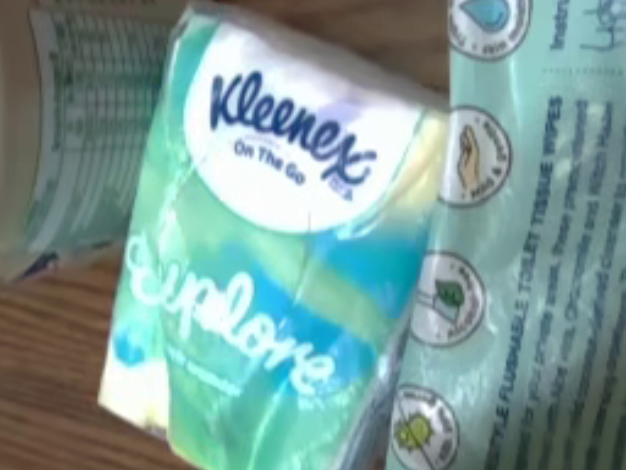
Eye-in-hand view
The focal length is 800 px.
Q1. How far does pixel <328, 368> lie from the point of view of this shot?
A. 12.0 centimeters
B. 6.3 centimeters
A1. A

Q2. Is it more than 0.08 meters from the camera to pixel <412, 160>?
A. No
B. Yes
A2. B

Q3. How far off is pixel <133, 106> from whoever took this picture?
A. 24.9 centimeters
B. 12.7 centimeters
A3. B

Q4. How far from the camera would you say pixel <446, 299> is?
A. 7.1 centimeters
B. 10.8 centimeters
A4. B

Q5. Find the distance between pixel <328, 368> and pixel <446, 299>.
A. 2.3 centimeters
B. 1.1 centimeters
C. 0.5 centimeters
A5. A

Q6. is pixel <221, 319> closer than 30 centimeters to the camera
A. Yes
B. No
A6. A

